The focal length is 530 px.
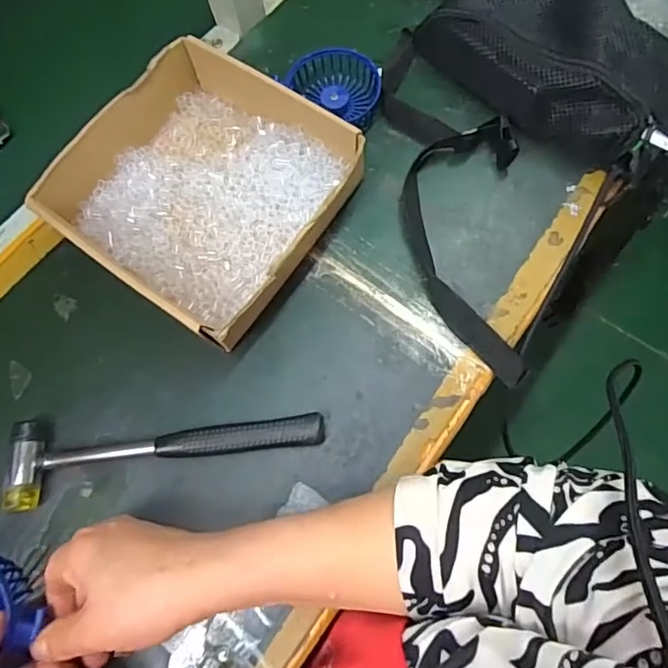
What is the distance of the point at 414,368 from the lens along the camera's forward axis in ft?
1.425

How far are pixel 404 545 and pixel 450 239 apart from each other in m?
0.257

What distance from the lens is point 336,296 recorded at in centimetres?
45.4

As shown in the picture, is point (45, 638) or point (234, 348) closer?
point (45, 638)

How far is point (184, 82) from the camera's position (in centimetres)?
47.8

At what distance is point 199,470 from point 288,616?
0.119 metres

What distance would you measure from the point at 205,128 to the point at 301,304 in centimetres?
20.0

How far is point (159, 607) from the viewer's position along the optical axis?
31.9 cm

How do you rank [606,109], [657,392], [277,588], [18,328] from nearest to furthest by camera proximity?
[277,588] < [606,109] < [18,328] < [657,392]

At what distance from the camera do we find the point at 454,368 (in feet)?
1.410

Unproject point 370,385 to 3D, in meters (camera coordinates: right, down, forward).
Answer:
(0.029, 0.039, 0.434)

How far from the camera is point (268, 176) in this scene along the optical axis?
1.492ft

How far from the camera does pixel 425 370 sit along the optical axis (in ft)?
1.419

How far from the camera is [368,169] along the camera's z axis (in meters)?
0.478

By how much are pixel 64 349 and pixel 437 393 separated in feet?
1.020

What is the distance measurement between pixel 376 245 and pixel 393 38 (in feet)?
0.755

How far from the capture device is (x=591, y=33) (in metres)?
0.411

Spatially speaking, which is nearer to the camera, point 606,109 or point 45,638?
point 45,638

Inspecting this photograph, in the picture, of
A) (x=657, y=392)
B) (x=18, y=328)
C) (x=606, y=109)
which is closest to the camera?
(x=606, y=109)

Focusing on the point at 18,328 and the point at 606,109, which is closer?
the point at 606,109

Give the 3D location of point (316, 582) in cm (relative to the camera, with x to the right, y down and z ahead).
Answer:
(-1.0, 14.2, 32.8)

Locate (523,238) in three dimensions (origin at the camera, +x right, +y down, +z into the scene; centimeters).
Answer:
(16.6, -8.5, 45.6)

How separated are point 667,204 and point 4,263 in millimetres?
1232
